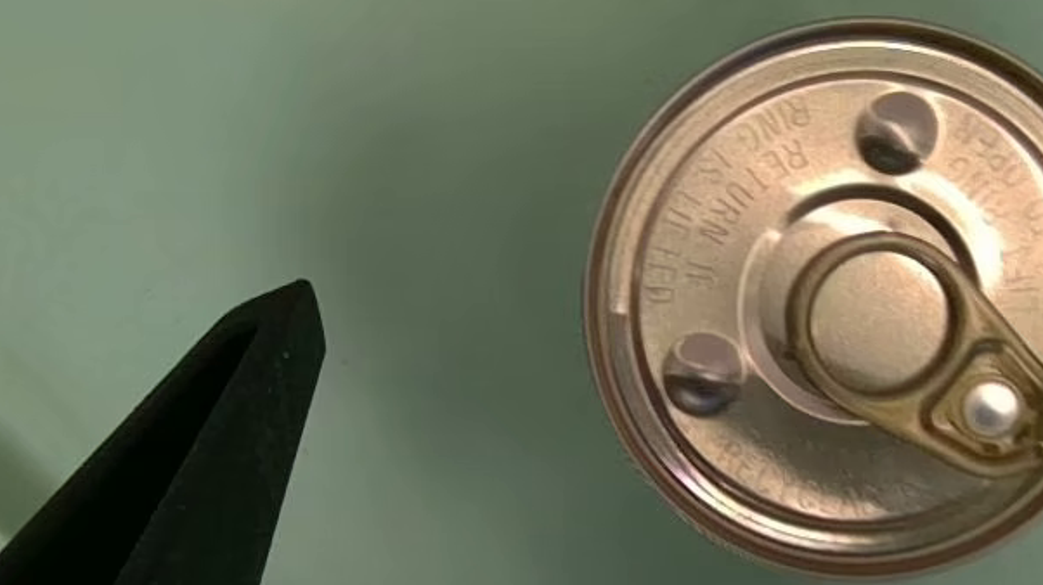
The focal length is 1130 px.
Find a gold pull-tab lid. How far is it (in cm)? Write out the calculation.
Location: (969, 407)
Endpoints: (889, 431), (969, 276)
Apparent size = sqrt((969 - 889)**2 + (431 - 276)**2) = 174 px
True size ~ 2.1 cm
Depth = focal length * true size / apparent size = 1130 * 2.1 / 174 = 13.6 cm
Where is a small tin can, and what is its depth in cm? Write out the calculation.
Location: (870, 260)
Endpoints: (865, 21), (865, 575)
Apparent size = 575 - 21 = 554 px
True size ~ 6.7 cm
Depth = focal length * true size / apparent size = 1130 * 6.7 / 554 = 13.7 cm
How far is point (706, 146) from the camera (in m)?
0.134
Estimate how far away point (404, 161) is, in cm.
16.9
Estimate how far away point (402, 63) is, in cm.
16.8
